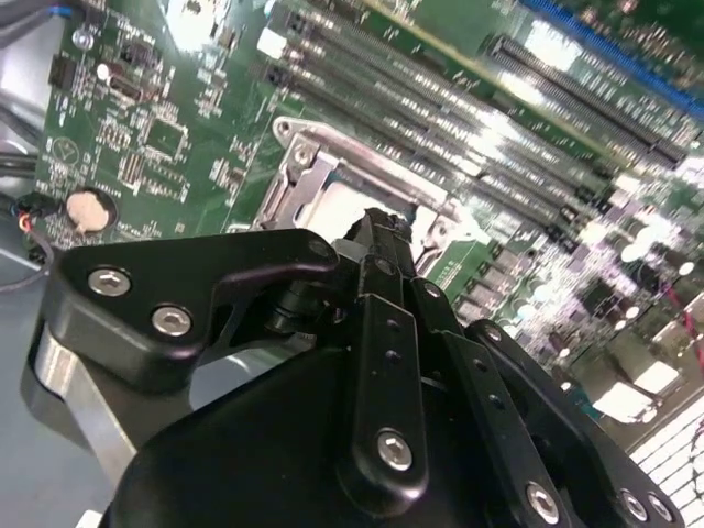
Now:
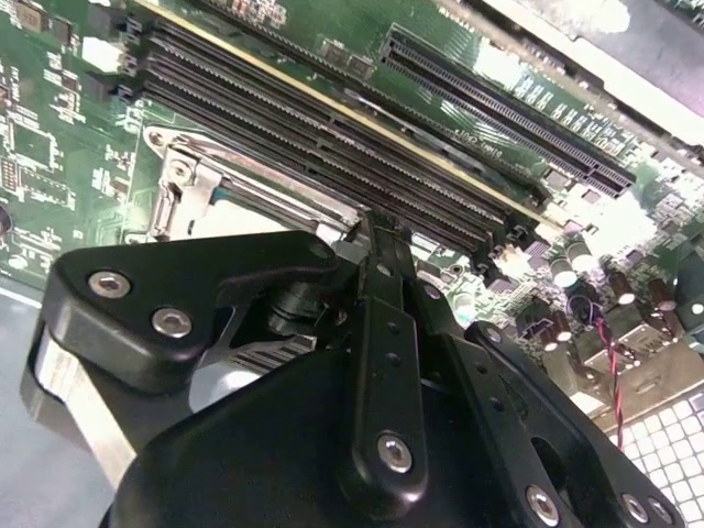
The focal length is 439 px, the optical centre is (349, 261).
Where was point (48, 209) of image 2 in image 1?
[158, 202]
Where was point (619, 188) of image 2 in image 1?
[676, 161]
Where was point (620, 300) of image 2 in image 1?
[681, 271]
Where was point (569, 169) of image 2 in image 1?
[634, 146]
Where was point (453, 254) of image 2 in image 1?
[531, 236]
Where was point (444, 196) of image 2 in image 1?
[527, 178]
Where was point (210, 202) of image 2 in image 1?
[323, 187]
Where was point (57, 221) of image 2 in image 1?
[163, 214]
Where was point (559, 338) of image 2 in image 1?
[627, 314]
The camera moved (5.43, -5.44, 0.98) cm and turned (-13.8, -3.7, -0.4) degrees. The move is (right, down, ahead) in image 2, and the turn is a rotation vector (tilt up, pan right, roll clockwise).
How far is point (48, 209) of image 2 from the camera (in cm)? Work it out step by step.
Same point in image 1: (158, 202)
Lens distortion: small
Without the rotation = (158, 202) rotated by (13.8, 3.7, 0.4) degrees = (181, 90)
Parallax in x = 181 - 48 = 133 px
Pixels from centre = 181 - 349 = -168 px
Depth = (focal length × move right - pixels from centre × move ahead) / parallax = (439 × 5.43 - (-168) × 0.98) / 133 = (2383.77 - (-164.64)) / 133 = 2548.41 / 133 = 19.2 cm
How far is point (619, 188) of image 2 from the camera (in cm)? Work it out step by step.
Same point in image 1: (676, 161)
Lens distortion: small
Without the rotation = (676, 161) rotated by (13.8, 3.7, 0.4) degrees = (758, 34)
Parallax in y = 34 - 188 = -154 px
Pixels from centre = 34 - 261 = -227 px
Depth = (focal length × move down - pixels from centre × move ahead) / parallax = (439 × (-5.44) - (-227) × 0.98) / (-154) = (-2388.16 - (-222.46)) / (-154) = -2165.7 / (-154) = 14.1 cm
